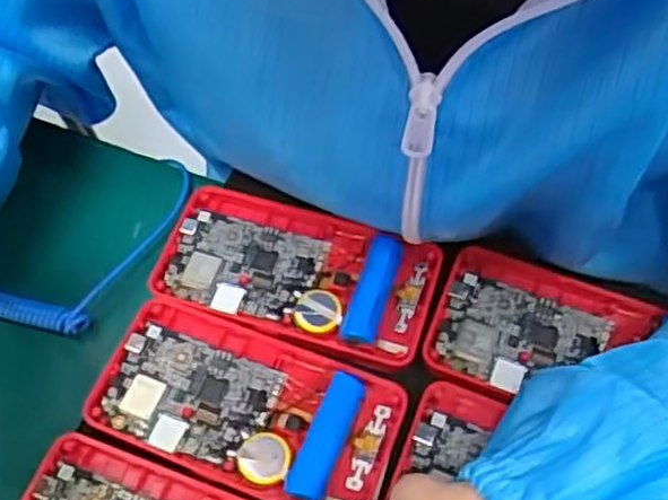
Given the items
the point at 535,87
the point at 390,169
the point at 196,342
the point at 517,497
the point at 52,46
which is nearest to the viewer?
the point at 517,497

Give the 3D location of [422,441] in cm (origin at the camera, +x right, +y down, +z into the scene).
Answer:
(3.4, 7.5, 30.8)

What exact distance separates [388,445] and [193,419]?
7.8 cm

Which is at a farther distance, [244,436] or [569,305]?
[569,305]

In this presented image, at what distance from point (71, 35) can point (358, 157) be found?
0.592 feet

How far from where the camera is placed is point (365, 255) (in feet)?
1.157

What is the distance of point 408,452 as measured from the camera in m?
0.302

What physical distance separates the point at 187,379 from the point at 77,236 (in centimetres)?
13.0

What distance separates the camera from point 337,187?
319 millimetres

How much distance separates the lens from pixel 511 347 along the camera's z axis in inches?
13.01

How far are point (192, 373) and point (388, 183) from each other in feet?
0.371

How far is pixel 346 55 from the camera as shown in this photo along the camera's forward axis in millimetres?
271

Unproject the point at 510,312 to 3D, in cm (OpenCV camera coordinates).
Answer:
(7.6, 2.7, 33.9)

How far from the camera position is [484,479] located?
0.237m

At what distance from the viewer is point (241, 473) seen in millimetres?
300

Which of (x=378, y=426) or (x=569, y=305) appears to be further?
(x=569, y=305)

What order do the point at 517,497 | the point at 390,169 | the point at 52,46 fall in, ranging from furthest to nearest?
the point at 52,46, the point at 390,169, the point at 517,497

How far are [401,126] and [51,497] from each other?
0.634 ft

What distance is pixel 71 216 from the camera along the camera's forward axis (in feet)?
1.351

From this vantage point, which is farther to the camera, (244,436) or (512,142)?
(244,436)

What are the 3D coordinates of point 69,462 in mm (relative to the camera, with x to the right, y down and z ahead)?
(-104, 84, 305)

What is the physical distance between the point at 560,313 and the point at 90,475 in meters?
0.205

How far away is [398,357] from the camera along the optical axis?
1.071 feet
